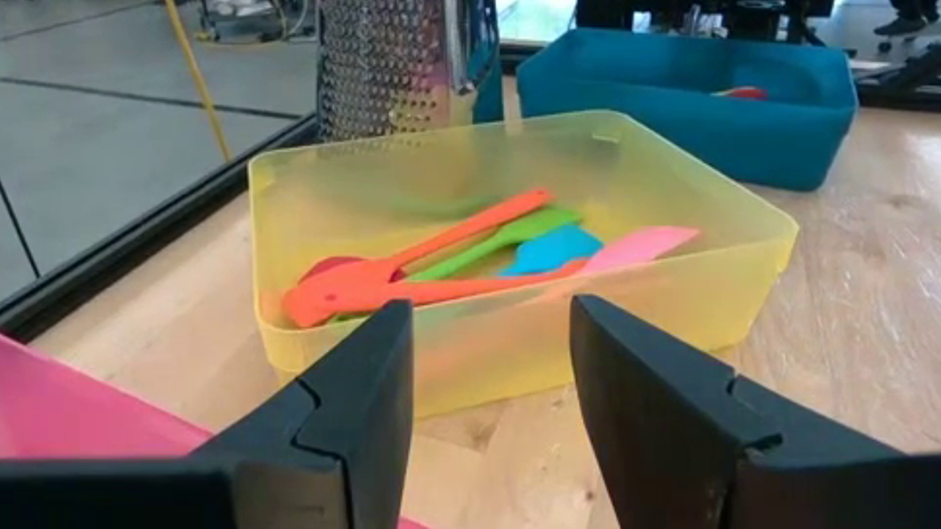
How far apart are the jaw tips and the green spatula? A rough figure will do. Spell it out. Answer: Thirty centimetres.
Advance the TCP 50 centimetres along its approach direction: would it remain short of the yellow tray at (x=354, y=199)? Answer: No.
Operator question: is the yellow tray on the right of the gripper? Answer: No.
